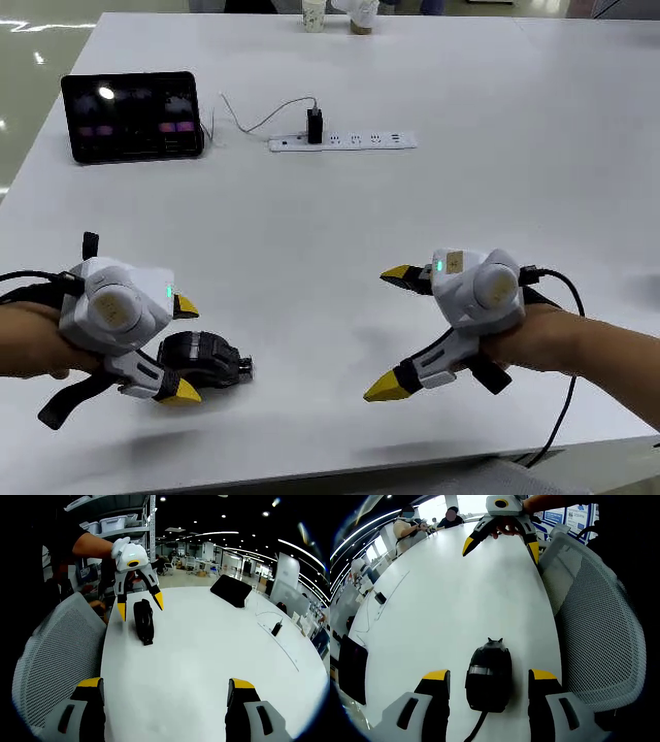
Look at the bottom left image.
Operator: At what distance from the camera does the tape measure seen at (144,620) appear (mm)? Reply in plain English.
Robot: The estimated depth of the tape measure seen at (144,620) from the camera is 267 millimetres.
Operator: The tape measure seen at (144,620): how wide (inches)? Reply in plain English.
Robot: The width of the tape measure seen at (144,620) is 1.8 inches.
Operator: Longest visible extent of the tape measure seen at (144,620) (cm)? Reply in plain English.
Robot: The longest side of the tape measure seen at (144,620) is approximately 12.0 centimetres.
